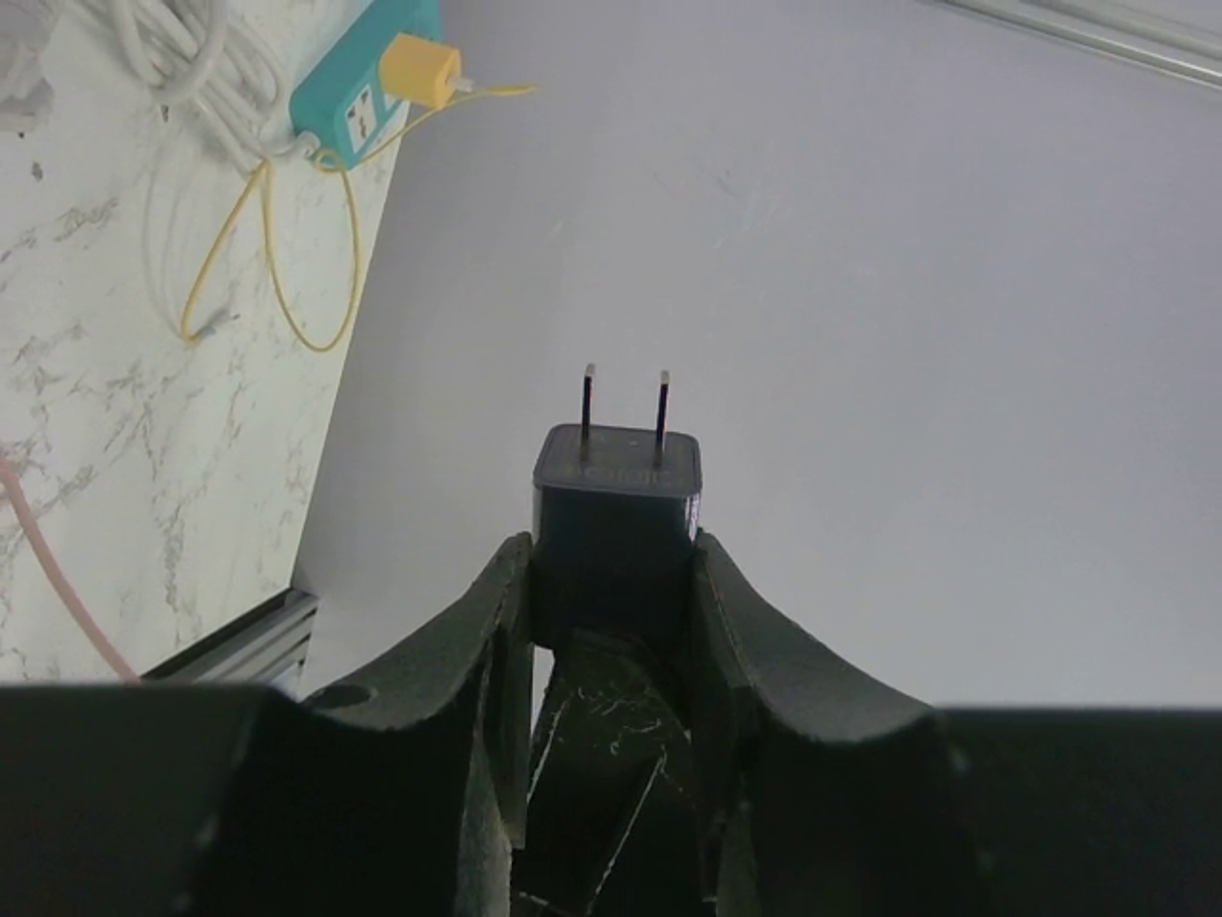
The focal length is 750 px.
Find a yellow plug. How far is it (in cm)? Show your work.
Pixel: (417, 67)
Edges: (380, 58), (459, 83)
Apparent size = sqrt((459 - 380)^2 + (83 - 58)^2) = 83 px
Physical size: about 5.3 cm
Depth = focal length * physical size / apparent size = 750 * 5.3 / 83 = 47.9 cm
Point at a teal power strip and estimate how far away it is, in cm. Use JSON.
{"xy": [340, 106], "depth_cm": 47.3}
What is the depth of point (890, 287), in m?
0.689
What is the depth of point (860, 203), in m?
0.680
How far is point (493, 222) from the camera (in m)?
0.705
